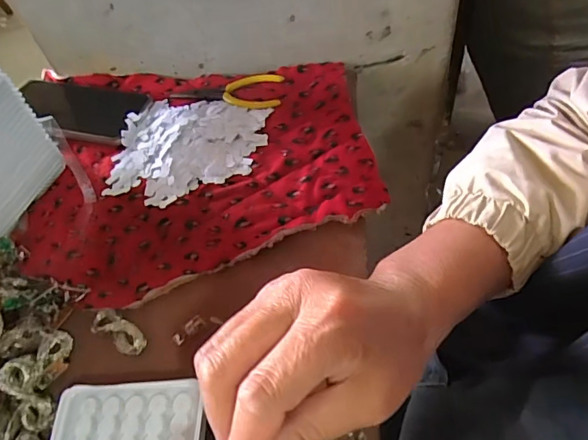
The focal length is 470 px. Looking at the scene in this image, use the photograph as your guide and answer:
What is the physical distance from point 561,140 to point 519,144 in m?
0.026

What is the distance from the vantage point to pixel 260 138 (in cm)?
45.8

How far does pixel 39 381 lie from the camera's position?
33.7cm

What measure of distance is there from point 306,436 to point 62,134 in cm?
41.5

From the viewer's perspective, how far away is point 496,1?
28.74 inches

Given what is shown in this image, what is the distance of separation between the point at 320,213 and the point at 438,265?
5.52 inches

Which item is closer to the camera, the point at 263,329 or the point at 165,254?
the point at 263,329

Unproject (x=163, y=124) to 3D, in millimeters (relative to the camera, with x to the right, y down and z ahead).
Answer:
(-132, -97, 474)

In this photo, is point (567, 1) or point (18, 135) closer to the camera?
point (18, 135)

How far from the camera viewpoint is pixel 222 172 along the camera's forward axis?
17.15 inches

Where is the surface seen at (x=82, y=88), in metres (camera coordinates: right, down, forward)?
(-0.241, -0.150, 0.531)

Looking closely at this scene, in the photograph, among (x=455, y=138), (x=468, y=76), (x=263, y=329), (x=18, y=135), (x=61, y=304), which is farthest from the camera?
(x=455, y=138)

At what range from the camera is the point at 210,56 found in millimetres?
513

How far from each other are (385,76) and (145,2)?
0.263 m

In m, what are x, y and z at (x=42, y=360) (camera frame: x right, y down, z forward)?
(-0.185, 0.103, 0.345)

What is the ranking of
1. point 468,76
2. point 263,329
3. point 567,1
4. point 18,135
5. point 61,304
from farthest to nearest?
point 468,76 → point 567,1 → point 18,135 → point 61,304 → point 263,329

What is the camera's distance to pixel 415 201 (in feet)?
2.406

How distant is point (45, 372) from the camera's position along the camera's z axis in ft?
1.118

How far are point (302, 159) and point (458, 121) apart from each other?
3.803ft

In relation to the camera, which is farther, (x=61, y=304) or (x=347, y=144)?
(x=347, y=144)

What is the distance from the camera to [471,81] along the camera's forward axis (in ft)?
4.335

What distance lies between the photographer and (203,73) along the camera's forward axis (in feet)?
1.740

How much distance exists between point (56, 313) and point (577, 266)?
363 millimetres
